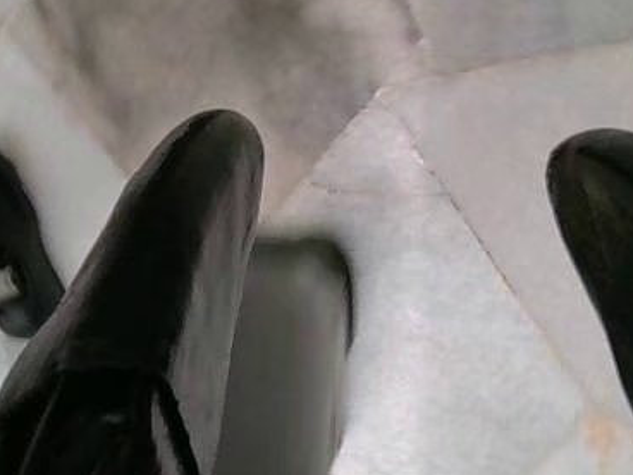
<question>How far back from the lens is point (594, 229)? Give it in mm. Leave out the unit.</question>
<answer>88</answer>
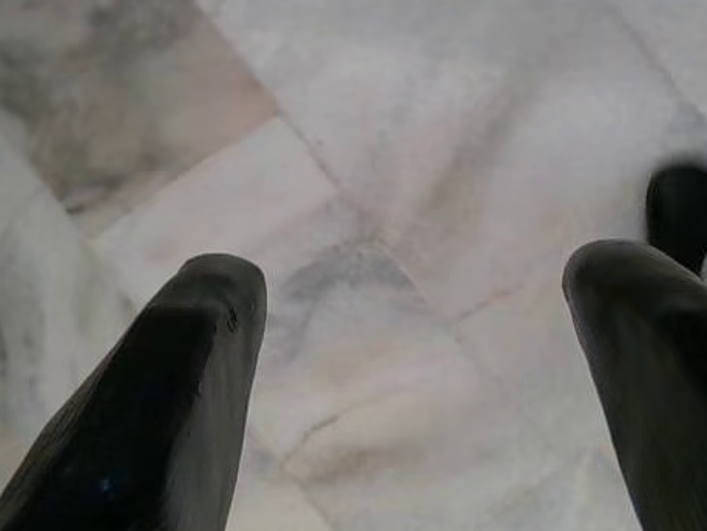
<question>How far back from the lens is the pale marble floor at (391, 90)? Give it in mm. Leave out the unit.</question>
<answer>635</answer>
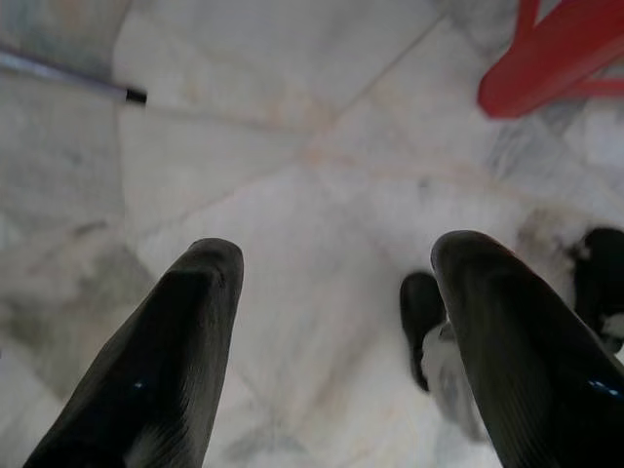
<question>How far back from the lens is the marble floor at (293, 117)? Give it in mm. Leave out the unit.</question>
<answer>629</answer>
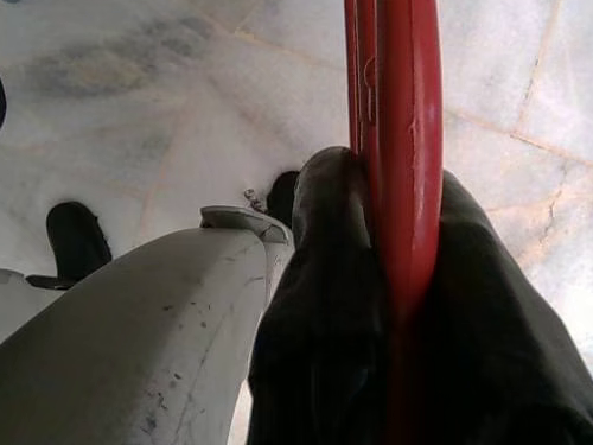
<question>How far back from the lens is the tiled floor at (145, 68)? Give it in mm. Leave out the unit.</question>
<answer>616</answer>
